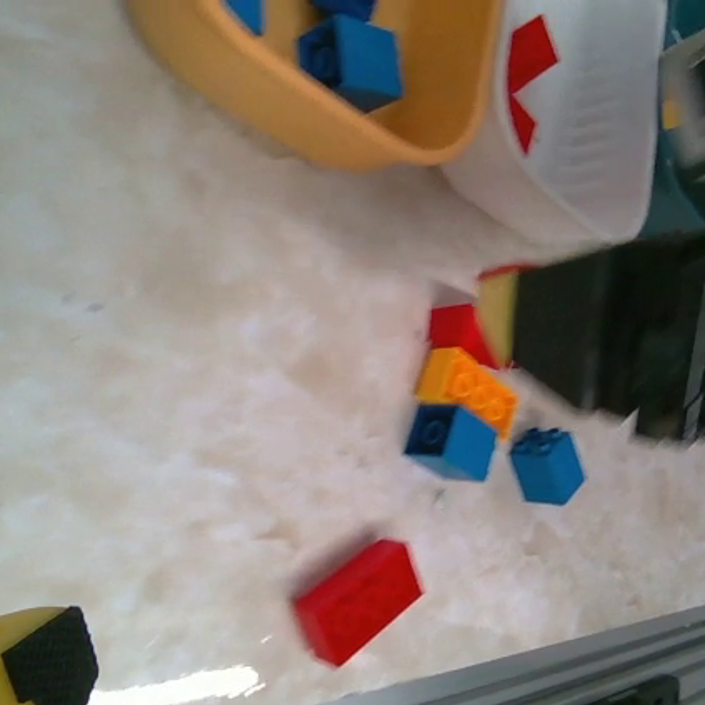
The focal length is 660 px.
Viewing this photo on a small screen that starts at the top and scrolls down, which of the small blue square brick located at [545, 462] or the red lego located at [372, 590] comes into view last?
The red lego
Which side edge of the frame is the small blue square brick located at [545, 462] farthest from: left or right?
Left
